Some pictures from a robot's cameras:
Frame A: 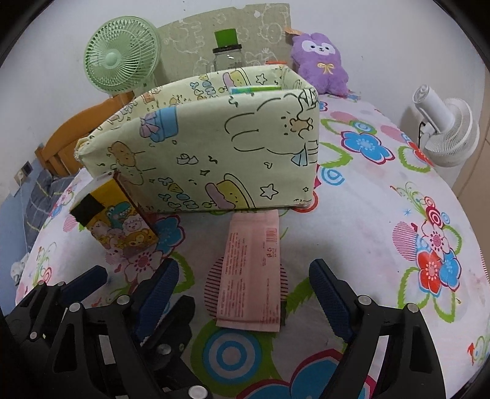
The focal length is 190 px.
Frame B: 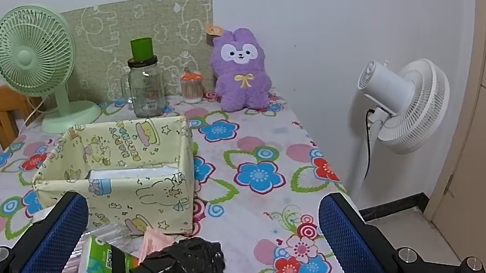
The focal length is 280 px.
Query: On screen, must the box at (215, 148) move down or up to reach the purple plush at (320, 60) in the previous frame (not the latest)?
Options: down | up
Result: up
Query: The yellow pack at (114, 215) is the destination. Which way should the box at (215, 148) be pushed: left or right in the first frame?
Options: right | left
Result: left
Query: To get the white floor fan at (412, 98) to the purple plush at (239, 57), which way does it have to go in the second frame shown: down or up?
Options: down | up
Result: up
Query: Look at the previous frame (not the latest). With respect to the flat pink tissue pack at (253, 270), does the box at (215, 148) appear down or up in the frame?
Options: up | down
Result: up
